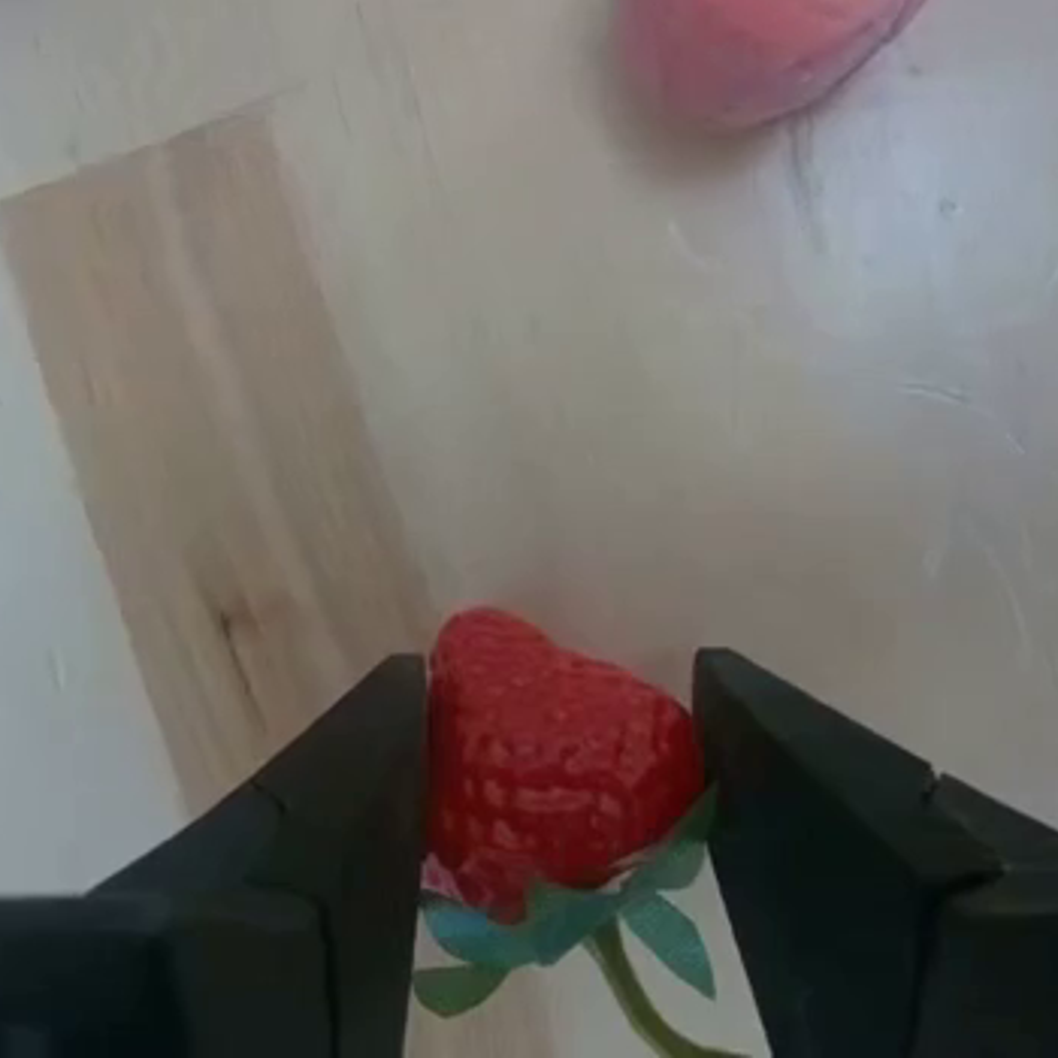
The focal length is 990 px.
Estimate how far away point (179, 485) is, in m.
0.125
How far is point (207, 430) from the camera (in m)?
0.124
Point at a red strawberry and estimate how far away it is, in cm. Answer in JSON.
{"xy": [566, 772], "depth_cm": 9.4}
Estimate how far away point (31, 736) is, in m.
0.131
